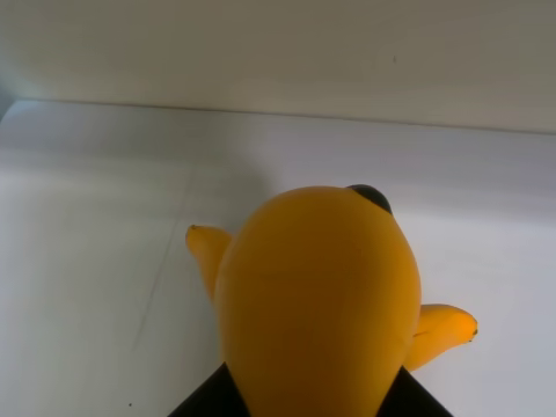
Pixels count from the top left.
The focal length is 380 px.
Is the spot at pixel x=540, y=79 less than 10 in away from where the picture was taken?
Yes.
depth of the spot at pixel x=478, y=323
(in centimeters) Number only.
16.6
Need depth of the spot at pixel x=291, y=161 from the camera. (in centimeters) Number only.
22.2
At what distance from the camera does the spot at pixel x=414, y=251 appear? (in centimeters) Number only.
18.6
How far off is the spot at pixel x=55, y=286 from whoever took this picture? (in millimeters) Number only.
204
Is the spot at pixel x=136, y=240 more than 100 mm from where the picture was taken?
Yes.
